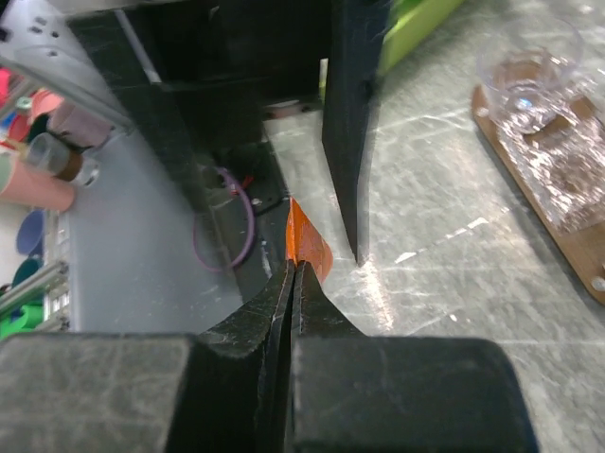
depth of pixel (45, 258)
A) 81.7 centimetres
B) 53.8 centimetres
A)
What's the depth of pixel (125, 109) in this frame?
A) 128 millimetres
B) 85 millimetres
A)
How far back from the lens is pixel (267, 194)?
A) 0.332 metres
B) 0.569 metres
B)
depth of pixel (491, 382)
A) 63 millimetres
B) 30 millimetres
B)
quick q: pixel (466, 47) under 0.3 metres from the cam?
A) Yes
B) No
B)
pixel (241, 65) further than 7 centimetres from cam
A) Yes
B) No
A)
